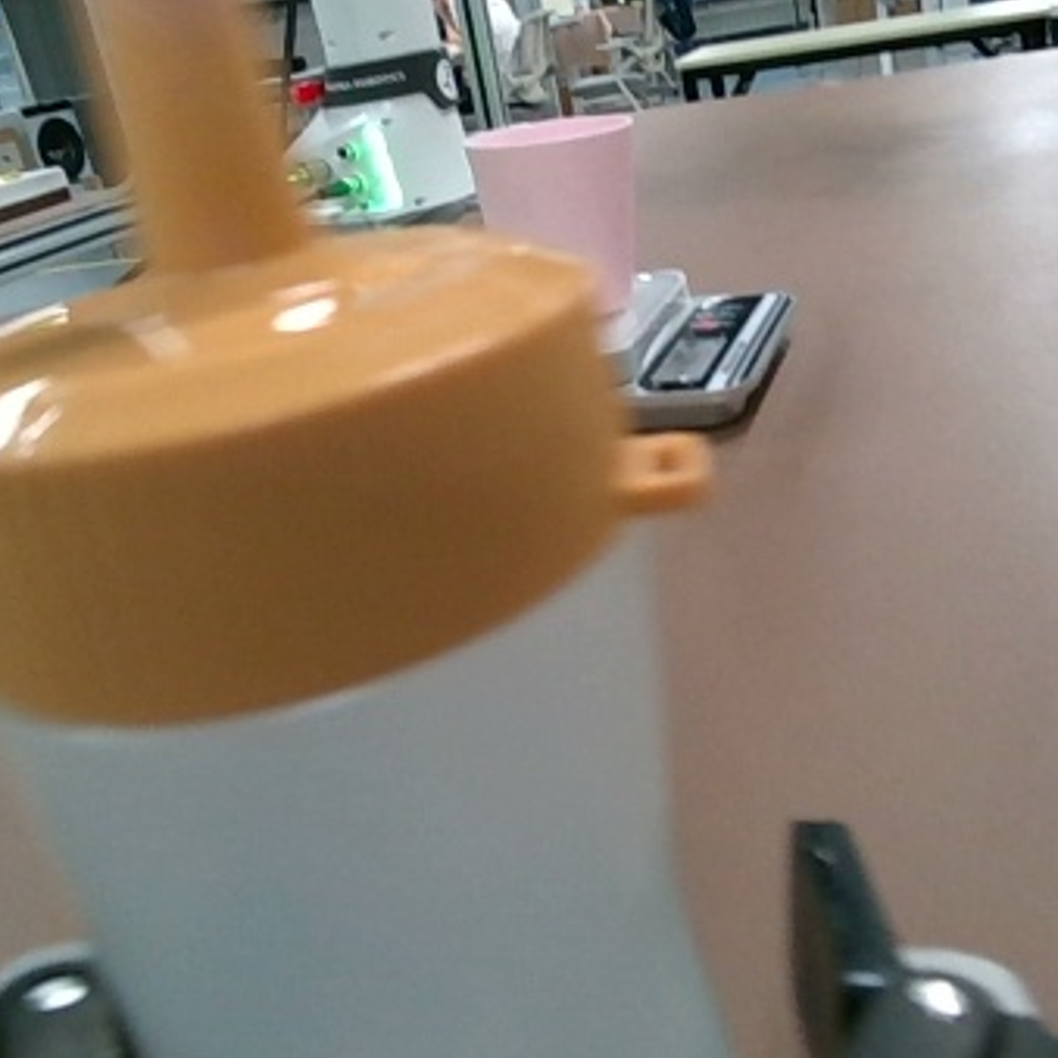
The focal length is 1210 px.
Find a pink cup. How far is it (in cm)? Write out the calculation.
Location: (553, 182)
Edge pixels: (486, 218), (633, 214)
Span in the image = sqrt((633 - 486)^2 + (218 - 214)^2) = 147 px
True span ≈ 6.4 cm
Distance from the camera = focal length * true span / span in the image = 1210 * 6.4 / 147 = 52.7 cm
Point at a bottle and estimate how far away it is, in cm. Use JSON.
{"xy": [282, 541], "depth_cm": 7.2}
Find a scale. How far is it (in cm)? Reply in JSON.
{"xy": [691, 354], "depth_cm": 52.8}
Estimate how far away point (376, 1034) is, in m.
0.09
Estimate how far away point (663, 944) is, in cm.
11.5
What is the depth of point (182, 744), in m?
0.08
